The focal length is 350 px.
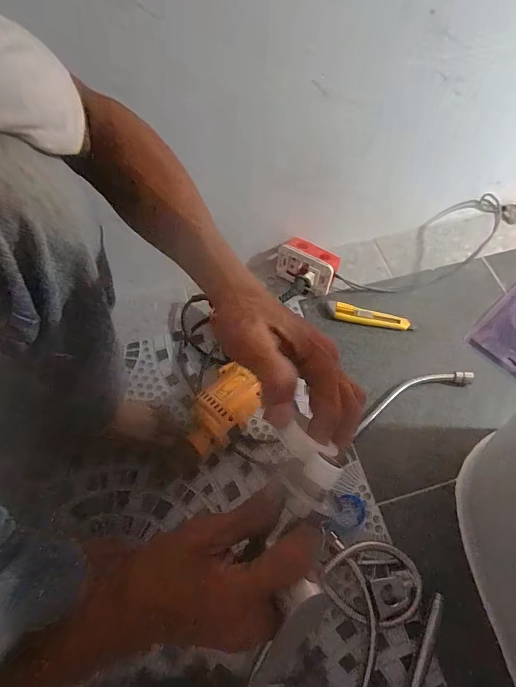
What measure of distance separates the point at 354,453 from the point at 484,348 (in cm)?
30.6

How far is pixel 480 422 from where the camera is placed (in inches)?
20.20

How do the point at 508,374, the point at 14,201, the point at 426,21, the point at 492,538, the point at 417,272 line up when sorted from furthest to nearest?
the point at 417,272, the point at 508,374, the point at 426,21, the point at 492,538, the point at 14,201

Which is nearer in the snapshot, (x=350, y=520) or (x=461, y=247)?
(x=350, y=520)

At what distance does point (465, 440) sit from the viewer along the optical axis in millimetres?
500

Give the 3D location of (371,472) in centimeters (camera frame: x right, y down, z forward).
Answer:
(18.0, 20.8, 49.3)

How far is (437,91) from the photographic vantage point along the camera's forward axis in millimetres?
560

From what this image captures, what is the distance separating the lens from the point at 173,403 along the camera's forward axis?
1.918 feet

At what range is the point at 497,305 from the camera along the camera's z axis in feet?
2.04

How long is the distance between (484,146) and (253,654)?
0.89 m

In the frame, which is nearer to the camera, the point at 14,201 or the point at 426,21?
the point at 14,201

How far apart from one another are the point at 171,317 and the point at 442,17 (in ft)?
1.80

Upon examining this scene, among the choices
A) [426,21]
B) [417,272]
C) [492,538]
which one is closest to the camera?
[492,538]

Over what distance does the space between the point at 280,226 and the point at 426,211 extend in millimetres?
305

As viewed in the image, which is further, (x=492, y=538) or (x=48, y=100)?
(x=492, y=538)

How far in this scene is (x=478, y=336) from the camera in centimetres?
59.8

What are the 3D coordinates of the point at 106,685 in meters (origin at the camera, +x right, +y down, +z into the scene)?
(-0.188, 0.428, 0.364)

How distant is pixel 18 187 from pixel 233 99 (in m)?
0.40

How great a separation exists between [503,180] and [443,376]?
0.45 m

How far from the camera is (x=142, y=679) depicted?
1.197 ft

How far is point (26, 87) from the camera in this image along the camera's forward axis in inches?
10.12

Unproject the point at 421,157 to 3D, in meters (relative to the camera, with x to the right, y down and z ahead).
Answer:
(0.282, -0.294, 0.640)

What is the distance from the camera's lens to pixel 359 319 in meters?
0.64
